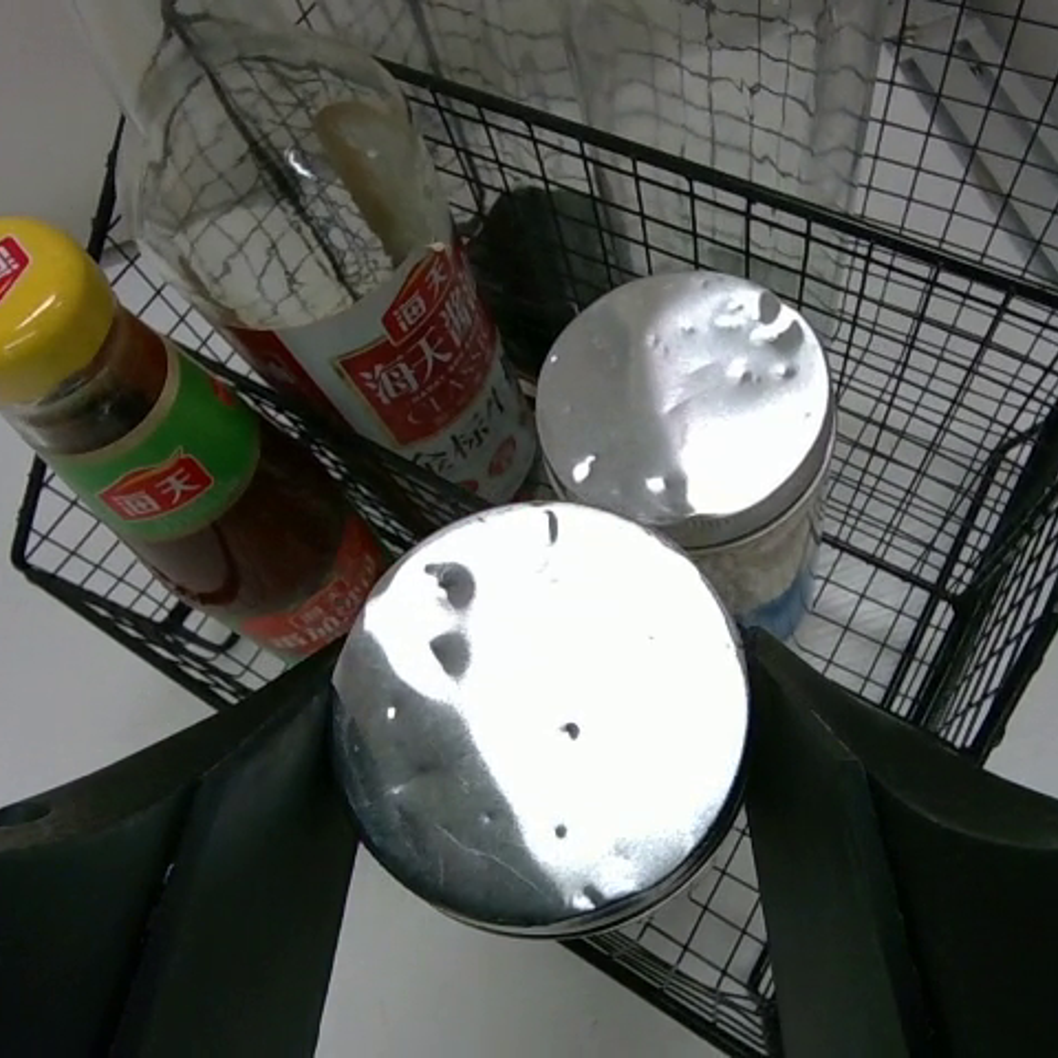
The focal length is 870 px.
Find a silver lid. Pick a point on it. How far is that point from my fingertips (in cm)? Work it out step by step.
Where the fingertips would meet: pixel (557, 648), depth ~ 14.9 cm
Silver lid: pixel (541, 739), depth ~ 11.3 cm
Forward = object depth - fingertip depth = 11.3 - 14.9 = -3.6 cm
Right of the fingertips ~ -0.1 cm
Down from the fingertips ~ 0.7 cm
Straight-line distance = sqrt(forward**2 + right**2 + down**2) = sqrt((-3.6)**2 + (-0.1)**2 + 0.7**2) = 3.7 cm
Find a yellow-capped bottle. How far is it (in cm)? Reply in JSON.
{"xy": [100, 419], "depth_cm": 16.1}
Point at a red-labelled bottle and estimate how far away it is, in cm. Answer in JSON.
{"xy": [397, 331], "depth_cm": 19.4}
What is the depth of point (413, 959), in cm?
30.9
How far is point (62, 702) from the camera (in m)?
0.366
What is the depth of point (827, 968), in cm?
9.2
